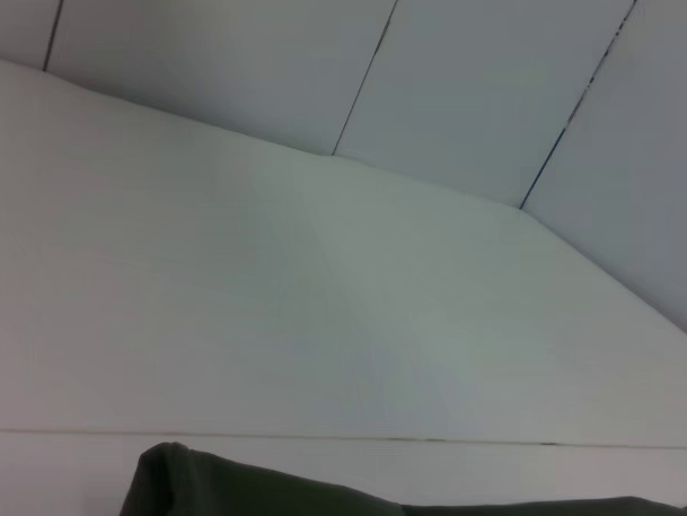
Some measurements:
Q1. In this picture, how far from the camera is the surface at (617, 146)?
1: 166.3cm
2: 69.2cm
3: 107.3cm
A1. 3

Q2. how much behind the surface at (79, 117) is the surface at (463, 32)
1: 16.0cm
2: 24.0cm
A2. 2

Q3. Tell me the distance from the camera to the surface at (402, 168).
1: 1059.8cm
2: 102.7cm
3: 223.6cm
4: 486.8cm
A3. 2

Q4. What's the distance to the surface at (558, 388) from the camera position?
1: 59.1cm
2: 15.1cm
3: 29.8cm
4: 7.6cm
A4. 1

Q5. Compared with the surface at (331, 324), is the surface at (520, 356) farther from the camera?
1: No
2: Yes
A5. 2

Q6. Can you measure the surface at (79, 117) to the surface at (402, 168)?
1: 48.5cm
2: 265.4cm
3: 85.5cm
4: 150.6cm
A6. 1

